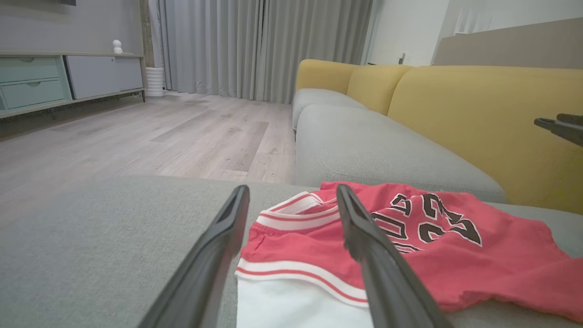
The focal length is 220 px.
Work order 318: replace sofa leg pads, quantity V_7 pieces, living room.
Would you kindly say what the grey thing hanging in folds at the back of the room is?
It is a curtain.
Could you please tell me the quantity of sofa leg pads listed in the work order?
The work order lists a quantity of V_7 pieces.
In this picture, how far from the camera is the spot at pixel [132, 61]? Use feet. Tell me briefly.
Relative to the camera, the spot at pixel [132, 61] sits at a depth of 7 feet.
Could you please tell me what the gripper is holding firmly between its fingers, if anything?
Nothing appears firmly gripped.
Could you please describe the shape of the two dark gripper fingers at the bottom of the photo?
They are long and narrow, tapering towards their tips.
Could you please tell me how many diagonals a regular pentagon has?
A regular pentagon has five diagonals.
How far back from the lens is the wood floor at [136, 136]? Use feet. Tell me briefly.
The camera is separated from the wood floor at [136, 136] by 5 feet.
